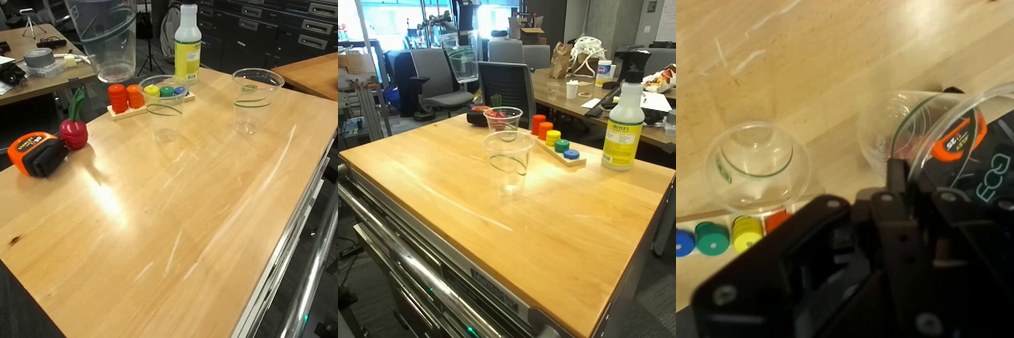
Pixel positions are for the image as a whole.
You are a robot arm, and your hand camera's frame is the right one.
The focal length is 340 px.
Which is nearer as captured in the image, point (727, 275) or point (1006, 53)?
point (727, 275)

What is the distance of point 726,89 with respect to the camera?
1.205 ft

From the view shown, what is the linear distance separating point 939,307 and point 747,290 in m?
0.05

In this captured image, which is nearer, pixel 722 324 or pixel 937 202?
pixel 722 324

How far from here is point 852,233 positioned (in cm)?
12.5

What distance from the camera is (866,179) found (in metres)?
0.48

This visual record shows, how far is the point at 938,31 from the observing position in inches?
15.88

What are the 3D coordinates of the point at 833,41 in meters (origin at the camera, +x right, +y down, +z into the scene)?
(-0.012, -0.140, 0.374)

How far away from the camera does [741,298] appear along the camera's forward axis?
0.273ft

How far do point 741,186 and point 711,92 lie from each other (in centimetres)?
12.2

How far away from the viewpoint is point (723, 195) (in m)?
0.43

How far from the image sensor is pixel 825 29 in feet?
1.20

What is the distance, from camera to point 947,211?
12.3 cm

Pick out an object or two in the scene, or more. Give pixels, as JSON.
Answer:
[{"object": "clear plastic cup", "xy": [993, 145]}]

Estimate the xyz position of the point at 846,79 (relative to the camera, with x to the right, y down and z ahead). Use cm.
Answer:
(0.2, -10.4, 40.0)

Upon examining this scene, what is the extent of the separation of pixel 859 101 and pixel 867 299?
1.156 feet

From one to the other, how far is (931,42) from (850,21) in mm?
105

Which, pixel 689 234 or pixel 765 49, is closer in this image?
pixel 765 49
